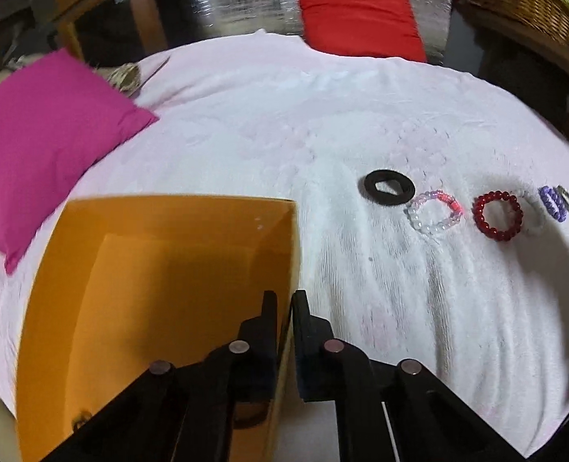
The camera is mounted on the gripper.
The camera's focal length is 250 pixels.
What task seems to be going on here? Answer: The gripper seems to be handling the orange box, perhaps to collect the bracelets and bands on the white cloth.
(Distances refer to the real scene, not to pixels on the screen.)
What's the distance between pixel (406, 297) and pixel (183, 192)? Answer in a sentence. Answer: The straight-line distance between pixel (406, 297) and pixel (183, 192) is 22.3 cm.
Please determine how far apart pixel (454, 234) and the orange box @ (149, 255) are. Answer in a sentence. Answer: From pixel (454, 234) to the orange box @ (149, 255) it is 25.4 cm.
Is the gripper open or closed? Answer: It looks closed or nearly closed.
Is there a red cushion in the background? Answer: Yes, there is a red cushion at the back.
